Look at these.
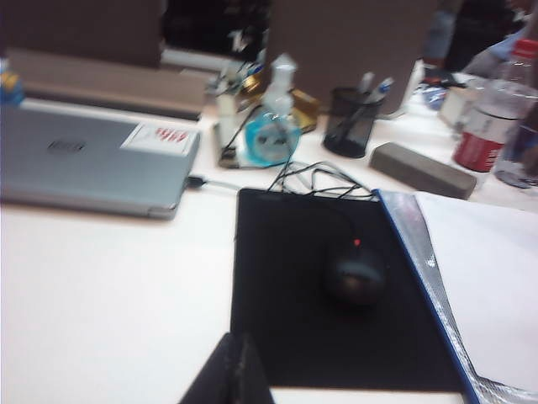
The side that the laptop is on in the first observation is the left.
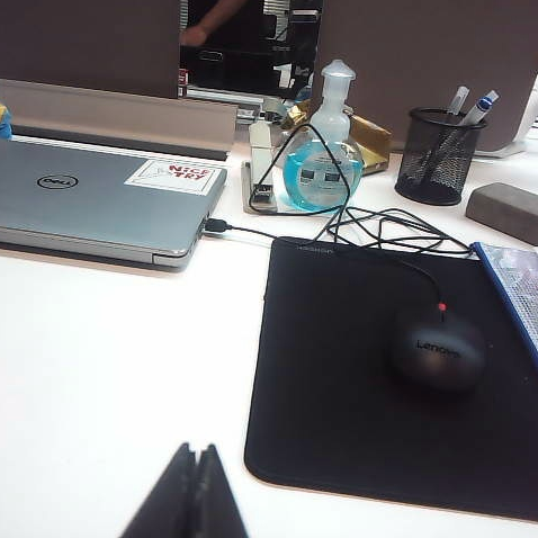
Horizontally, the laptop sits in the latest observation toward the left.
